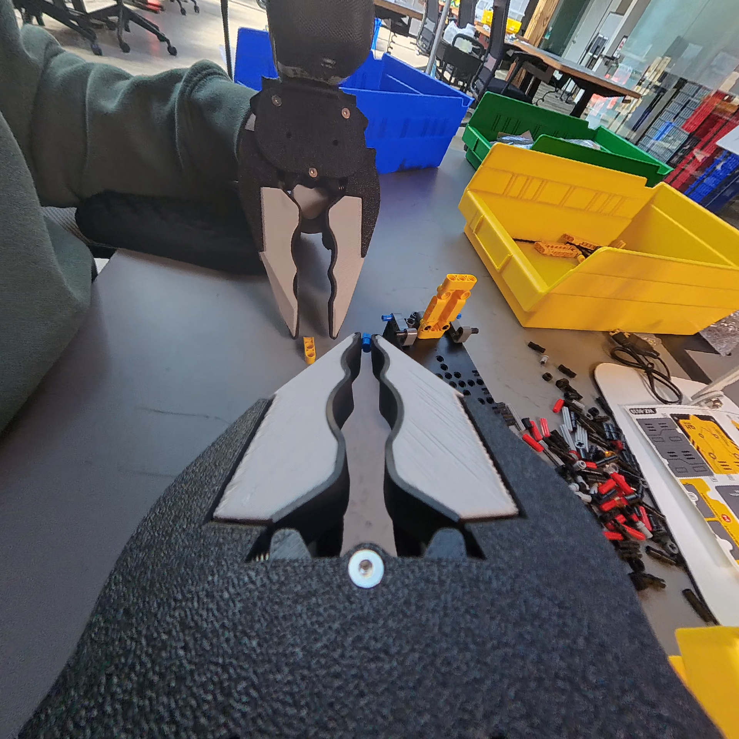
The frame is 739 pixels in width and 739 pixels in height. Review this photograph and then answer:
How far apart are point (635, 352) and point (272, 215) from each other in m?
0.38

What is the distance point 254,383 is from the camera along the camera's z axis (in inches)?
8.50

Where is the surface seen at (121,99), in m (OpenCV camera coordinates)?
(-0.191, -0.207, 0.238)

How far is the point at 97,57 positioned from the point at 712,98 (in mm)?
5909

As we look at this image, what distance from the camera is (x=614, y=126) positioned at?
13.882 ft

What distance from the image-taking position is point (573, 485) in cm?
22.0

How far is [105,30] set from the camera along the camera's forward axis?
2.65 m

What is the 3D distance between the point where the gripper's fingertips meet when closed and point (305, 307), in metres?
0.14

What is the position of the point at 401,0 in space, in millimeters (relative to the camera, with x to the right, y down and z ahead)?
(211, -2450, 2059)

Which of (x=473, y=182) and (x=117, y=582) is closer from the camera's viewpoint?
(x=117, y=582)

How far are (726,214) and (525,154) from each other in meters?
5.16

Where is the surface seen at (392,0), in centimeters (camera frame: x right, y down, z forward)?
(14.5, -234.1, 196.8)

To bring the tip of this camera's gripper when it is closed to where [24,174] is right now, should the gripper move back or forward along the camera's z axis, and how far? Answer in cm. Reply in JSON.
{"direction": "forward", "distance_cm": 2.3}

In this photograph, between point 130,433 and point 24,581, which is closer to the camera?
point 24,581

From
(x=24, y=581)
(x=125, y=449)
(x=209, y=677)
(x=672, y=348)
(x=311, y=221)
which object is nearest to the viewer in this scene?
(x=209, y=677)

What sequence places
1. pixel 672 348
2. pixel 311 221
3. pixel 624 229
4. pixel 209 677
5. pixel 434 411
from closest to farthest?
1. pixel 209 677
2. pixel 434 411
3. pixel 311 221
4. pixel 672 348
5. pixel 624 229

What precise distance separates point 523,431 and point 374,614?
0.23 metres

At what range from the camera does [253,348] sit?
233 millimetres

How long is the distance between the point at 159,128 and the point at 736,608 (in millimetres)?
531

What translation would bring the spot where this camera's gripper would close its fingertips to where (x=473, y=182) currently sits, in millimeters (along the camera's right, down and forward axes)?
(130, -218, 234)

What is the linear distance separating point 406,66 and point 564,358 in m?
0.58

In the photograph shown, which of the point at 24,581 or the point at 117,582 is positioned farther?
the point at 24,581

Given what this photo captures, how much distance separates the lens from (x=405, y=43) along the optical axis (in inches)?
157.99

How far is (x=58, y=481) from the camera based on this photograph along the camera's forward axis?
0.16 meters

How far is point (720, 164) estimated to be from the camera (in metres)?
3.37

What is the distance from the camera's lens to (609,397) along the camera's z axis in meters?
0.29

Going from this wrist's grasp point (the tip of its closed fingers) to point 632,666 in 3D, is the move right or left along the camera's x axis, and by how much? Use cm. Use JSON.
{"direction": "right", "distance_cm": 3.8}
